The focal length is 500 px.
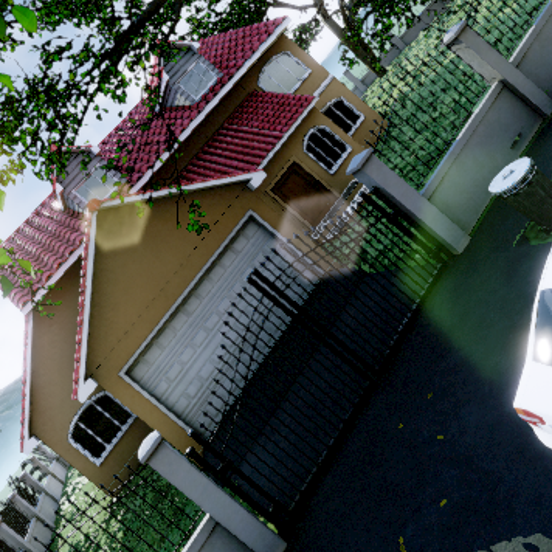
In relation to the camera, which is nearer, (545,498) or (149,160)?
(545,498)

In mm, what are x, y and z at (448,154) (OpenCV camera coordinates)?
(3174, -2354, 9750)

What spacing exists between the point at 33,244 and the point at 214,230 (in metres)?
9.76

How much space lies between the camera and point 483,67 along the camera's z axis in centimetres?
1031

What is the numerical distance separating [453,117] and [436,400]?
1005 centimetres

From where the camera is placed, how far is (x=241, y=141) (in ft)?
58.9

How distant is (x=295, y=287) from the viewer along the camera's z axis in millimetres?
13052

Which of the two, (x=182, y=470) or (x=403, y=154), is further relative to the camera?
(x=403, y=154)

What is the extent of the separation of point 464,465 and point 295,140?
13.6 metres

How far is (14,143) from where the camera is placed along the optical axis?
911 centimetres

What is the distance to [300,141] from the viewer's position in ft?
58.5

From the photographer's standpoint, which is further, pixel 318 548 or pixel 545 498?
pixel 318 548

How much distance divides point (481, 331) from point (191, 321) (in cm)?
667

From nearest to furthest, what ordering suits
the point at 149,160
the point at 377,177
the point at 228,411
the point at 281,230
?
the point at 377,177 → the point at 228,411 → the point at 281,230 → the point at 149,160

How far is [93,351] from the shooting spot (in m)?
11.1

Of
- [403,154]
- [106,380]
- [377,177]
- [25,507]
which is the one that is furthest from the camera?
[25,507]

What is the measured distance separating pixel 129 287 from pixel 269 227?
152 inches

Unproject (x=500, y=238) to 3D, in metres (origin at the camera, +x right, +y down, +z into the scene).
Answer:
(3.57, -0.69, 8.73)

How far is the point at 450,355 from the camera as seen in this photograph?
7.65m

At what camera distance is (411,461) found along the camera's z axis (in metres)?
6.83

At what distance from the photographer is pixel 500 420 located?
6.20 m

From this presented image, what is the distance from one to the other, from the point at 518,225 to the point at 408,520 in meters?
4.86

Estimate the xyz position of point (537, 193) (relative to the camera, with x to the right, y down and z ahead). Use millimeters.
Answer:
(3512, -1197, 7351)
